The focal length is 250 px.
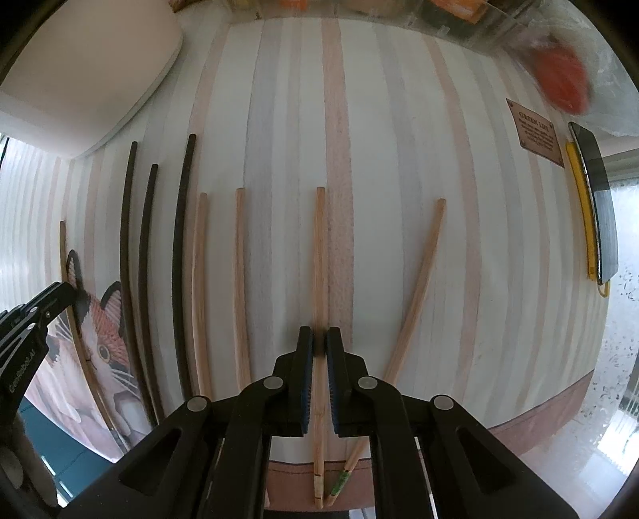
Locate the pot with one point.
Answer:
(80, 60)

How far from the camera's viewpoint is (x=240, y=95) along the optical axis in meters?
0.11

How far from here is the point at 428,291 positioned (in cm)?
12.7

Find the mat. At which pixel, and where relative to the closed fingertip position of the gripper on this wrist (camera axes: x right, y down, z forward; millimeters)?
(399, 160), offset (42, -96, -10)

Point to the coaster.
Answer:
[535,132]

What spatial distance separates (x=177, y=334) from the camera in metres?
0.13

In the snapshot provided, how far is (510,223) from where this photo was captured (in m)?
0.12

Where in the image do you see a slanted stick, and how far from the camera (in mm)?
[419,288], 126 mm

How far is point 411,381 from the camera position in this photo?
0.13 m

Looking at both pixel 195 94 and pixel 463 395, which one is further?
pixel 463 395

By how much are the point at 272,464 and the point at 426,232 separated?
0.588ft

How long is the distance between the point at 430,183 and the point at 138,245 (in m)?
0.17

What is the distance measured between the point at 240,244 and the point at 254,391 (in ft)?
0.25

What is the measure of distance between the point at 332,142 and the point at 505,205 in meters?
0.12

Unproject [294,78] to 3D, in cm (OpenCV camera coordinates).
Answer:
(-1.5, -11.4, 11.2)

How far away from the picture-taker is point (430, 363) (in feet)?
0.43

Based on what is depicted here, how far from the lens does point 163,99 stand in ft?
0.36

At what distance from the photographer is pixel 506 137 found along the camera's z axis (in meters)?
0.12

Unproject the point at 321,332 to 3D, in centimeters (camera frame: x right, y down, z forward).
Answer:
(0.1, 3.2, 12.3)
